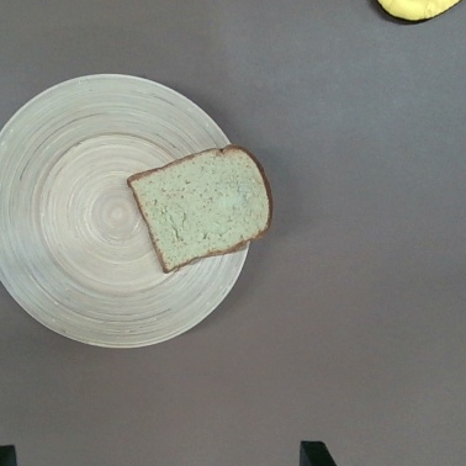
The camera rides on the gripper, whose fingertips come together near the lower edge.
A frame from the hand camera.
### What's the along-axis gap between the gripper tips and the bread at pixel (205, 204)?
356 mm.

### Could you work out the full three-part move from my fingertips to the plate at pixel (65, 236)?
Left 137 mm, then up 69 mm, then forward 403 mm.

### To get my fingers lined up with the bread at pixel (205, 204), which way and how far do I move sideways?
Right 25 mm.

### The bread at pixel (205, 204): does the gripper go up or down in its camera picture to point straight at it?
Up.

